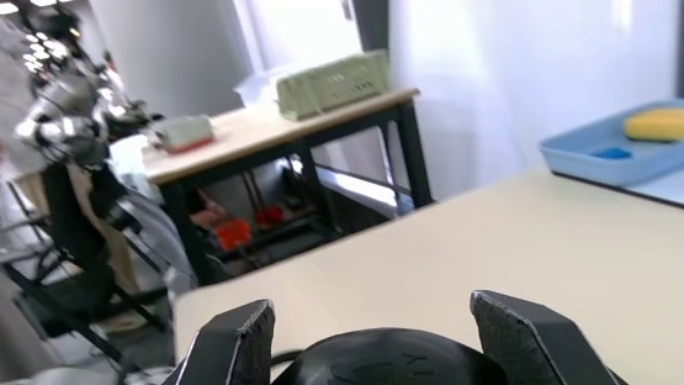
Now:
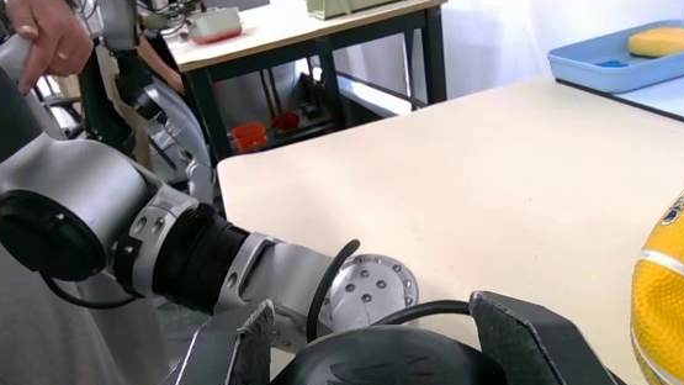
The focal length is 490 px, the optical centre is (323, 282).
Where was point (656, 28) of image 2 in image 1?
[651, 111]
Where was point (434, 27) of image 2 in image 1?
[408, 119]
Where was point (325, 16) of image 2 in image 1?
[298, 116]
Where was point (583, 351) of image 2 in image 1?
on the gripper
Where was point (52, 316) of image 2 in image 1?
out of view
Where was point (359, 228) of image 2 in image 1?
out of view
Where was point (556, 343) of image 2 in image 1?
on the gripper
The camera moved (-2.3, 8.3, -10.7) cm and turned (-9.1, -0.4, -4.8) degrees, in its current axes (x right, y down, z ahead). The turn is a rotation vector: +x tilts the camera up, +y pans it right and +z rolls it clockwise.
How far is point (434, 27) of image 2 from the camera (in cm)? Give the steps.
In image 1: (408, 119)
Lens distortion: small
Without the rotation = (408, 119) rotated by (9.1, 0.4, 4.8) degrees = (435, 35)
Disparity in y = 35 - 27 = 8 px, too small to triangulate
Depth by eye ~ 135.4 cm
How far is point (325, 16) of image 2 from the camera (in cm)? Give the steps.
In image 1: (298, 116)
Lens distortion: small
Without the rotation = (298, 116) rotated by (9.1, 0.4, 4.8) degrees = (318, 22)
Disparity in x = 318 - 325 = -7 px, too small to triangulate
Depth by eye ~ 137.3 cm
